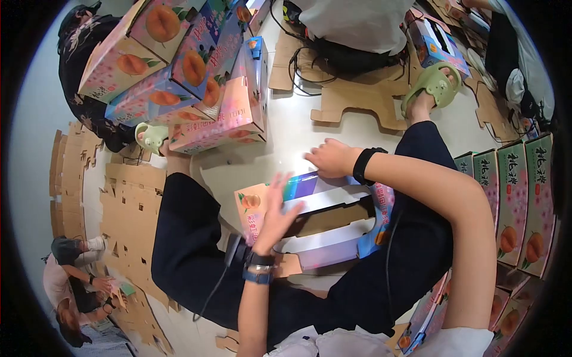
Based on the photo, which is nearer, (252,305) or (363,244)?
(252,305)

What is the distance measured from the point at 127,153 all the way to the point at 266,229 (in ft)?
2.939

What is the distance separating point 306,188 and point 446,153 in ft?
1.140

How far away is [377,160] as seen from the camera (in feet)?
0.849

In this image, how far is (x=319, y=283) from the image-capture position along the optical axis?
476 millimetres

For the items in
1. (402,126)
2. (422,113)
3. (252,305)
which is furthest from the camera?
(402,126)

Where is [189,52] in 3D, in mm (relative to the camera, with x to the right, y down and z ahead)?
(-159, -200, 217)

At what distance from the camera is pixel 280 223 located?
328 millimetres

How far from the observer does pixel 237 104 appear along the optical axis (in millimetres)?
379

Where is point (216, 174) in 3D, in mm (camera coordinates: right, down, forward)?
(-235, -1, 577)

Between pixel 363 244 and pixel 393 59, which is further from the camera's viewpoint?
pixel 393 59

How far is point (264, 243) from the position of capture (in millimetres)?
320

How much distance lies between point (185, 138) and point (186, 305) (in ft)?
1.283

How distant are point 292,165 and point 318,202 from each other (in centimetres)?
14.3

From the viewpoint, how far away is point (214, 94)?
1.161 feet

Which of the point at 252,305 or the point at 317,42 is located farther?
the point at 317,42

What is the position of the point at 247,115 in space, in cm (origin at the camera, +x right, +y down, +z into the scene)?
(-8.7, -12.8, 37.8)

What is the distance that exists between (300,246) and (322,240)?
5.7 centimetres

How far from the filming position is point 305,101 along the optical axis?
22.59 inches

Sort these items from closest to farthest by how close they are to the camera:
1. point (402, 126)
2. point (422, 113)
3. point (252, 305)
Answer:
point (252, 305) → point (422, 113) → point (402, 126)

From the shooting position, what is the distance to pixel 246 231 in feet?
1.489

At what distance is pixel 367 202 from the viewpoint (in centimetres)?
48.9

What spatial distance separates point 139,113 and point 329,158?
400 millimetres
